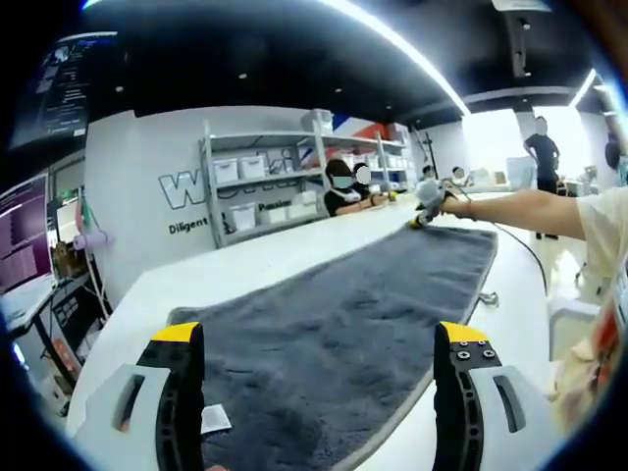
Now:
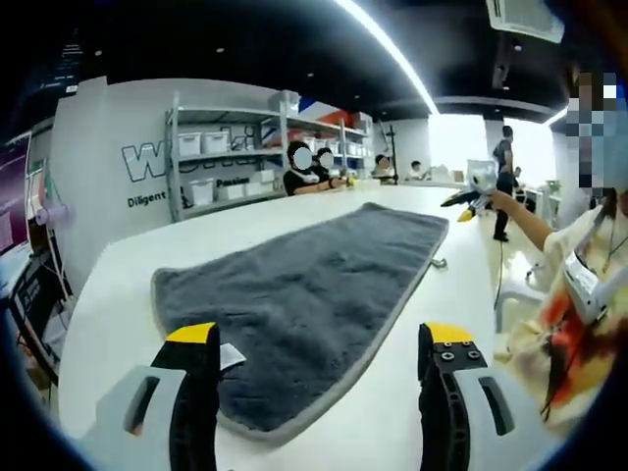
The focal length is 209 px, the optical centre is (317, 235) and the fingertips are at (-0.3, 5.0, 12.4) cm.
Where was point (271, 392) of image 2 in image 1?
[250, 467]
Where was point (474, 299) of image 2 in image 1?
[528, 344]
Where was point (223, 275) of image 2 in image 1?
[240, 317]
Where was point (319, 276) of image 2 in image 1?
[340, 325]
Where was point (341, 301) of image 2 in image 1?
[360, 364]
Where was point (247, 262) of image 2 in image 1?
[267, 303]
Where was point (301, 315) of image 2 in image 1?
[305, 382]
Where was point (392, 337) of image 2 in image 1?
[413, 416]
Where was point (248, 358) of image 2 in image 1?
[235, 425]
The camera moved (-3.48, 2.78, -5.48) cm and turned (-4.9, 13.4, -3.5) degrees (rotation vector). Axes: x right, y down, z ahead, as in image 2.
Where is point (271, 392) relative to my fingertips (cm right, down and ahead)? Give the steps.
Match in image 1: (250, 467)
Lens distortion: too large to triangulate
Estimated depth ≈ 11.4 cm
Right of the camera ≈ -3.3 cm
Down from the camera ≈ 11.1 cm
Offset = (right, down, depth) - fingertips = (-3.3, 11.1, 11.4) - (-0.3, 5.0, 12.4) = (-3.0, 6.1, -1.0) cm
Between the fingers? no
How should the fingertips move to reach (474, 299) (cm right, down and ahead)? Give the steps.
Match in image 1: (528, 344)
Lens distortion: too large to triangulate
Estimated depth ≈ 19.8 cm
Right of the camera ≈ 19.7 cm
Down from the camera ≈ 8.1 cm
Offset = (right, down, depth) - fingertips = (19.7, 8.1, 19.8) - (-0.3, 5.0, 12.4) = (20.0, 3.1, 7.4) cm
Between the fingers? no
